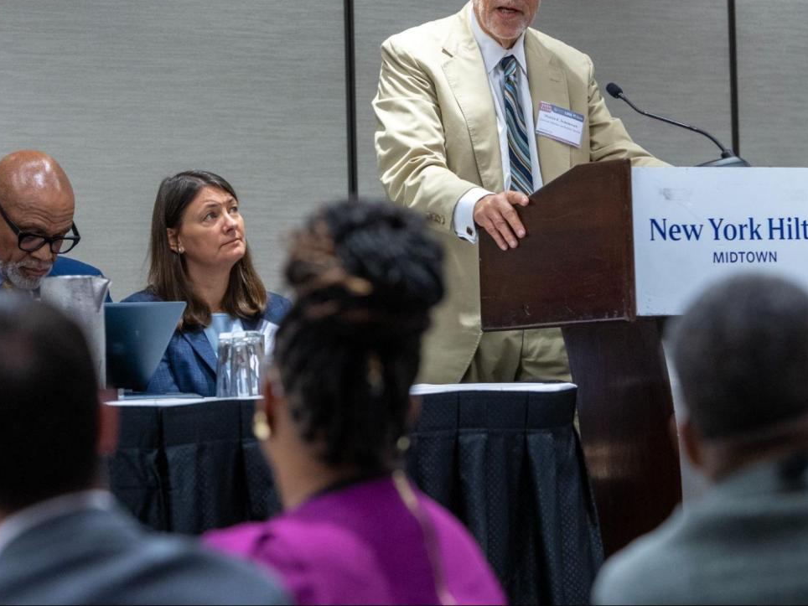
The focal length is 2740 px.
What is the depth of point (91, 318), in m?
5.172
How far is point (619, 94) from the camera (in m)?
5.977
